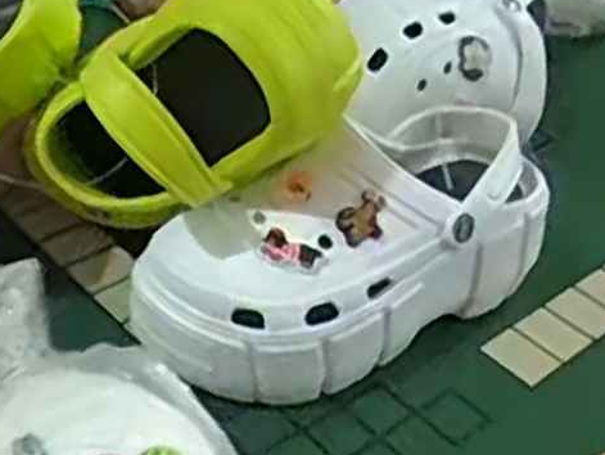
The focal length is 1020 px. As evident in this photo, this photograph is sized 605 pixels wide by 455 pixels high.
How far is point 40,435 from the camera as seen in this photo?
378mm

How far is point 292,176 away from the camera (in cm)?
53.7

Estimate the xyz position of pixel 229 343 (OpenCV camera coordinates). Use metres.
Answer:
(-0.037, 0.059, 0.513)

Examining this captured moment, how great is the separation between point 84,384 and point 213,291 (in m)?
0.111

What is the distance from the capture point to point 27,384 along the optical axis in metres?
0.398

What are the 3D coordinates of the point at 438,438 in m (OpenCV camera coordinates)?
(0.073, 0.113, 0.536)

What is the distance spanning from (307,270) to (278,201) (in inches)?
1.64

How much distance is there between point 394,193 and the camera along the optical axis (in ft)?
1.771

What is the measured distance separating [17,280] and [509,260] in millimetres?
297

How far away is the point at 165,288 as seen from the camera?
518mm

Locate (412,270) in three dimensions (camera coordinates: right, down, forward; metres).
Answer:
(0.060, 0.024, 0.551)

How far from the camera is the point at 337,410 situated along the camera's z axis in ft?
1.801

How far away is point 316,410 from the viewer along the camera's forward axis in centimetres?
54.6

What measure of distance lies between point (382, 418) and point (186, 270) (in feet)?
0.439

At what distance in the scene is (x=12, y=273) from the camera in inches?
17.22

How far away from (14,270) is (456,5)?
42.3 cm

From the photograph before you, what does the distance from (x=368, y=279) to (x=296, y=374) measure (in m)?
0.062

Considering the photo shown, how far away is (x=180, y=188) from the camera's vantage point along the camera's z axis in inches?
18.79
